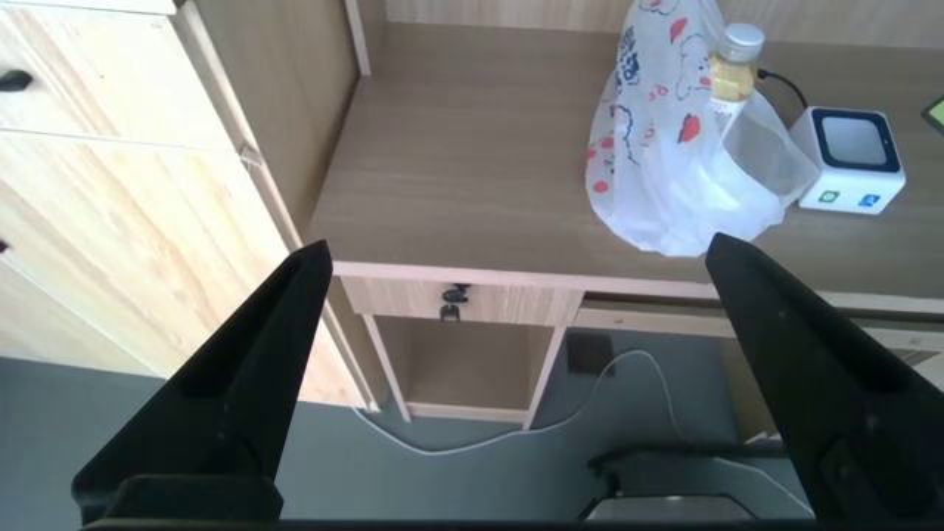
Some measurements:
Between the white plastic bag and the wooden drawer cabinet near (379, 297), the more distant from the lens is the wooden drawer cabinet.
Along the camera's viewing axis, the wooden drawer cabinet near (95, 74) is 0.405 metres out.
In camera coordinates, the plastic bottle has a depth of 0.478 metres.
